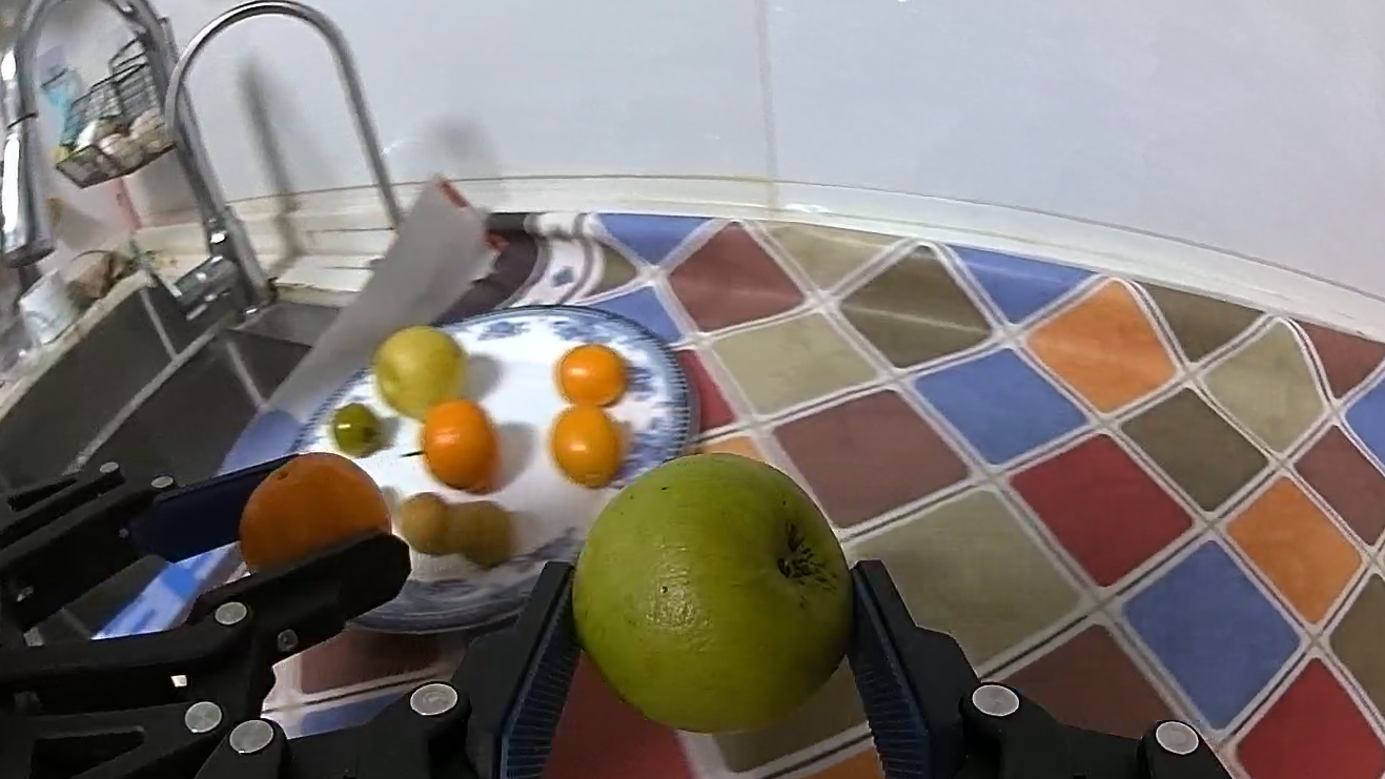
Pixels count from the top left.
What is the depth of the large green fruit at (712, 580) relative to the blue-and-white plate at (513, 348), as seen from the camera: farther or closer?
closer
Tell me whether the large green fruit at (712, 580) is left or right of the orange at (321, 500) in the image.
right
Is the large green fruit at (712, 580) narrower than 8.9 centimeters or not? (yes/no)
yes
